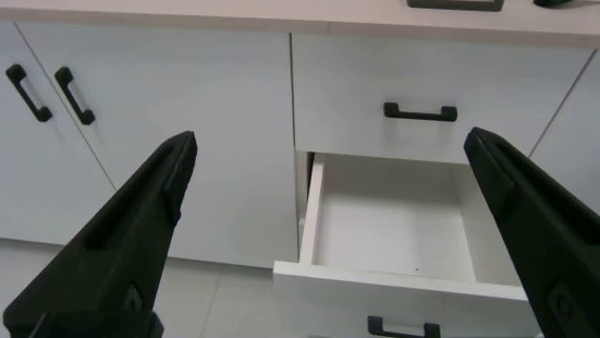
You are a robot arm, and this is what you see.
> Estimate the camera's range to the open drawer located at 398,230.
70.9 cm.
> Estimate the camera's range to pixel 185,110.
58.2 cm.
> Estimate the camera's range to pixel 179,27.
45.7 cm.
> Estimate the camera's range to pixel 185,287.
99.9 cm.
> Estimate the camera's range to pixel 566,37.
40.6 cm.
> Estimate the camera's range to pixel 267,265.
91.6 cm.
